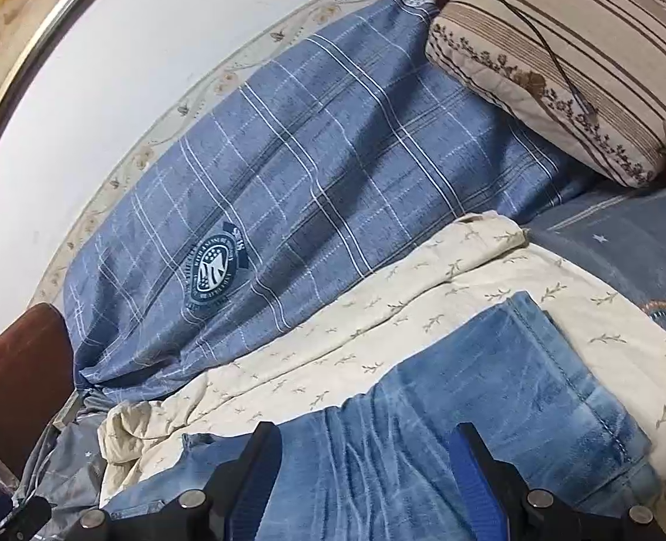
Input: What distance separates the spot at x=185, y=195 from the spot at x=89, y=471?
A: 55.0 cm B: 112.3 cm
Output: A
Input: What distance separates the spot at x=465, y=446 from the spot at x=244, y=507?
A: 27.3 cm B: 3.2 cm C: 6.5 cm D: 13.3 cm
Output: C
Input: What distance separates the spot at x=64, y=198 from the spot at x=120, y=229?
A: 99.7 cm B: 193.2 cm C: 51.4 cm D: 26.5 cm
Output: C
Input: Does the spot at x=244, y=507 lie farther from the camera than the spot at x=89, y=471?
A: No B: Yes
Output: A
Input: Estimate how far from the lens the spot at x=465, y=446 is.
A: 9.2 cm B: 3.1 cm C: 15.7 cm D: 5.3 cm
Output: A
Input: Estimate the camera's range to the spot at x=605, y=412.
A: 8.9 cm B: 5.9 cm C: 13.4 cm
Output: C
